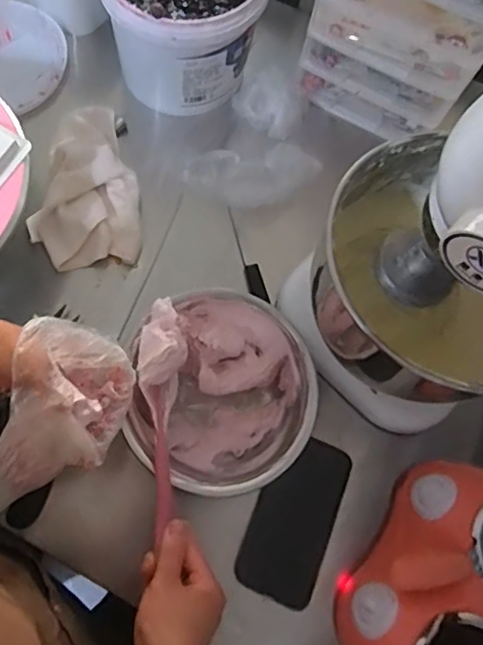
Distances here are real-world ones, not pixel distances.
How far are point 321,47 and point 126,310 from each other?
1.322 ft

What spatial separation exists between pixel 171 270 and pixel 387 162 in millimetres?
403

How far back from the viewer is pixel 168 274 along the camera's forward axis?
0.86 meters

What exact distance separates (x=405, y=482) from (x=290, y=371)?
16.2 centimetres

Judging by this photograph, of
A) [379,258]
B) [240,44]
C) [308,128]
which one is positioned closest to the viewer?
[379,258]

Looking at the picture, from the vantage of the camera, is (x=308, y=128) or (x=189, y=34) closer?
(x=189, y=34)

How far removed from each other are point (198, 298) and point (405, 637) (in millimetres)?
358

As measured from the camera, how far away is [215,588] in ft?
1.68

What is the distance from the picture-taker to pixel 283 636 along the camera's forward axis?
0.71 metres

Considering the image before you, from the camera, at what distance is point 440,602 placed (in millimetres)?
570

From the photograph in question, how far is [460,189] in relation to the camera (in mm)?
351

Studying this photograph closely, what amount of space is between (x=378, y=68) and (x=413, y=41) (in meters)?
0.06

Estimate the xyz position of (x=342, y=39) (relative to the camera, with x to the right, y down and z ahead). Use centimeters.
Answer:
(11.9, -33.9, 66.1)

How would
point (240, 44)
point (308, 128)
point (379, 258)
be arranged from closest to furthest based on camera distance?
point (379, 258), point (240, 44), point (308, 128)

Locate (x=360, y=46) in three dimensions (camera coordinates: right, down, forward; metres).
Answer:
(0.141, -0.331, 0.665)

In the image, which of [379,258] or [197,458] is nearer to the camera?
[379,258]

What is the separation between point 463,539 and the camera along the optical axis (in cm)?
58.7

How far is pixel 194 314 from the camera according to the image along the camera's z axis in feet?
2.11

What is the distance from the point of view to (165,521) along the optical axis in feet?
1.80

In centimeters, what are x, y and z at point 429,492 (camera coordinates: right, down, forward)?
(18.3, 16.3, 62.1)

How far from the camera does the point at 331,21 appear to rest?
25.16 inches

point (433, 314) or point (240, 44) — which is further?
point (240, 44)

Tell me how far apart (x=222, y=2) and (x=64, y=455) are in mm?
511
